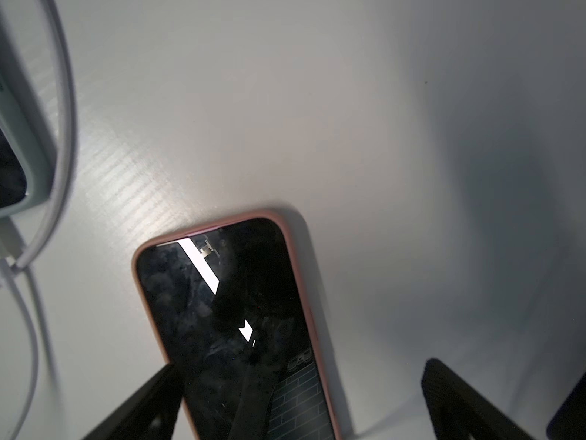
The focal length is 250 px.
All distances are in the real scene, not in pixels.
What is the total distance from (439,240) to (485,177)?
0.04m

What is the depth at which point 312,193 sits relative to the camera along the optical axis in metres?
0.12

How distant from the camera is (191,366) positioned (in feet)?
0.41

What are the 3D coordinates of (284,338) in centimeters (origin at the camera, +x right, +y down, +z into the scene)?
(-0.4, 5.5, 12.2)

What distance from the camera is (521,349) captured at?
0.450 ft

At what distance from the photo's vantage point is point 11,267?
0.396 ft

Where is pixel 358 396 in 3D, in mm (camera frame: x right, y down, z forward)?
(37, 94, 139)

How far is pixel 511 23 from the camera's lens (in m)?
0.11

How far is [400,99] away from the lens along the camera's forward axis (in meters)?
0.12

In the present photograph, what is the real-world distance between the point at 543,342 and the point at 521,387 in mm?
28

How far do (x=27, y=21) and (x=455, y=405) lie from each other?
0.20 metres

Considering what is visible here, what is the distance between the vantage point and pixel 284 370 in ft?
0.41

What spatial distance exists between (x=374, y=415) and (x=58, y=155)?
0.20m

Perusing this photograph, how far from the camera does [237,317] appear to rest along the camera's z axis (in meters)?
0.12

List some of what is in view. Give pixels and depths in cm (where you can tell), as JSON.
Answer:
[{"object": "phone", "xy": [236, 336], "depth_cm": 12.2}, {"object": "table", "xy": [322, 113], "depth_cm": 11.5}, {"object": "white cable", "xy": [66, 113]}]
